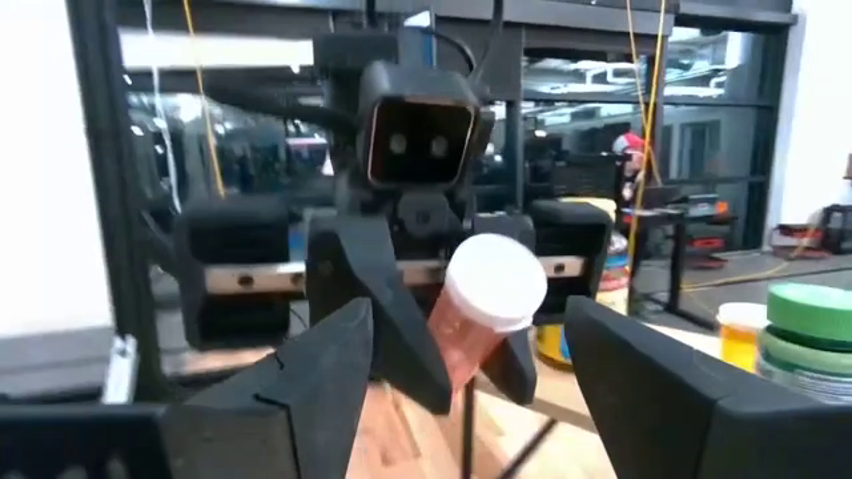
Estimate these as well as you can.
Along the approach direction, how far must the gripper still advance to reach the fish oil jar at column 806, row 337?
10.2 cm
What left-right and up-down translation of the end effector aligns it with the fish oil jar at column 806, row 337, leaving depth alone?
right by 18.9 cm; down by 7.4 cm
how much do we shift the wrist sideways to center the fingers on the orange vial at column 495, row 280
right by 0.5 cm
